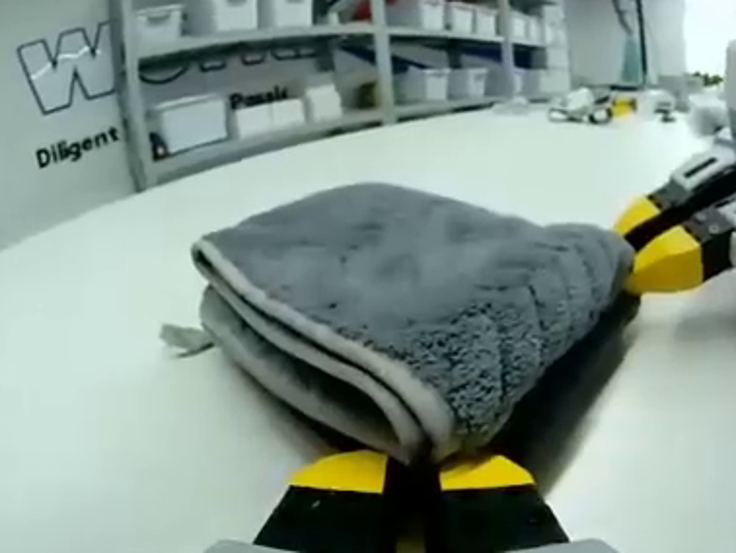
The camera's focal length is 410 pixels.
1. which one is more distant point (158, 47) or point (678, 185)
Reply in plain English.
Comparing how far point (158, 47) and point (678, 185) are from the camera, the farther is point (158, 47).
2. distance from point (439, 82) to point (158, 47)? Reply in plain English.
The distance of point (439, 82) from point (158, 47) is about 2.1 m.
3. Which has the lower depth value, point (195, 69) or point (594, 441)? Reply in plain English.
Point (195, 69) and point (594, 441) differ in depth, and the closer of them is point (594, 441).
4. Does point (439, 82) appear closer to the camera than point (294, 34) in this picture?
no
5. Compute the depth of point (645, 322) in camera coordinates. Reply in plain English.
From where the picture was taken, point (645, 322) is about 0.2 m away.
